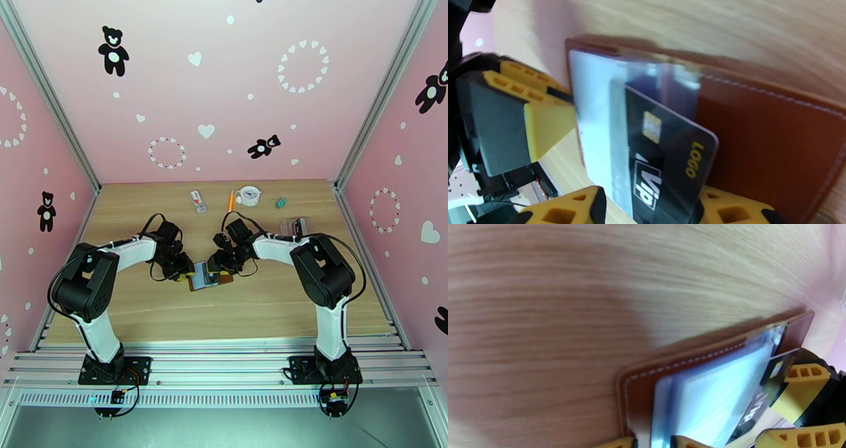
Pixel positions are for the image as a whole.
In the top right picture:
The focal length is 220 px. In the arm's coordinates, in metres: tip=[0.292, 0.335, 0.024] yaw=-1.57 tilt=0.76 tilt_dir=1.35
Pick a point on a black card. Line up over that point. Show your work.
Black card: at (663, 157)
Spot straight below the gripper: (651, 194)
Offset right in the picture: about 0.005 m
Offset up in the picture: about 0.025 m
Picture right, in the arm's axes = (cos(yaw), sin(yaw)) = (cos(-1.57), sin(-1.57)) = (0.001, -1.000)
Picture up, in the arm's axes = (-sin(yaw), cos(yaw)) = (1.000, 0.001)
Move = offset right * picture right + offset up * picture up = 0.005 * (0.001, -1.000) + 0.025 * (1.000, 0.001) = (0.025, -0.005) m
New position = tip + move = (0.292, 0.335) + (0.025, -0.005) = (0.317, 0.330) m
Length of the move = sqrt(0.025^2 + (-0.005)^2) = 0.025 m
Lined up before the move (within 0.02 m)? 0.025 >= 0.02, so no
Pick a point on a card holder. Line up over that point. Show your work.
Card holder: at (767, 141)
Spot straight below the gripper: (651, 194)
Offset right in the picture: about 0.039 m
Offset up in the picture: about 0.037 m
Picture right, in the arm's axes = (cos(yaw), sin(yaw)) = (cos(-1.57), sin(-1.57)) = (0.001, -1.000)
Picture up, in the arm's axes = (-sin(yaw), cos(yaw)) = (1.000, 0.001)
Move = offset right * picture right + offset up * picture up = 0.039 * (0.001, -1.000) + 0.037 * (1.000, 0.001) = (0.037, -0.039) m
New position = tip + move = (0.292, 0.335) + (0.037, -0.039) = (0.329, 0.296) m
Length of the move = sqrt(0.037^2 + (-0.039)^2) = 0.054 m
Lined up before the move (within 0.02 m)? 0.054 >= 0.02, so no
